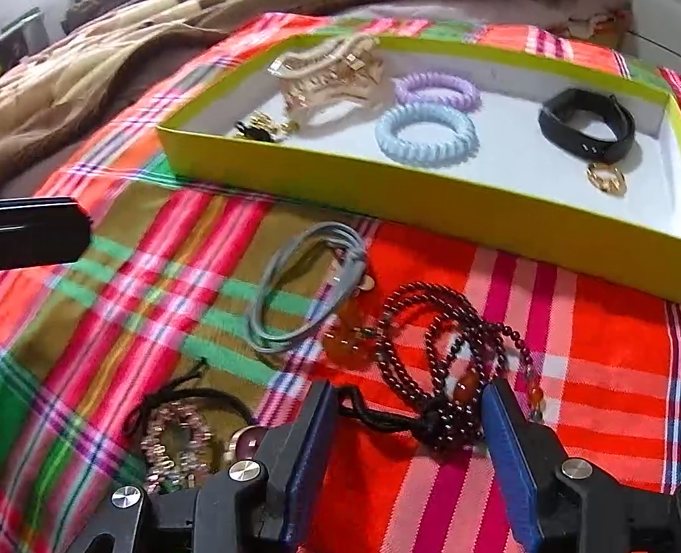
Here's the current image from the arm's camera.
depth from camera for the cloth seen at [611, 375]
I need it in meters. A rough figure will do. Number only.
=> 0.12
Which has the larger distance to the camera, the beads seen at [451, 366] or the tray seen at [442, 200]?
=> tray
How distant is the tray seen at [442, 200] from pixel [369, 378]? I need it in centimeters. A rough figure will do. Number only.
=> 7
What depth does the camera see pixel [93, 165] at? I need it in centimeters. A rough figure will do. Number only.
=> 26
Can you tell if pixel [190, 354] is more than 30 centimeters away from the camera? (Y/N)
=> N
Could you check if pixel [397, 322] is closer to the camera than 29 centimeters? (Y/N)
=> Y
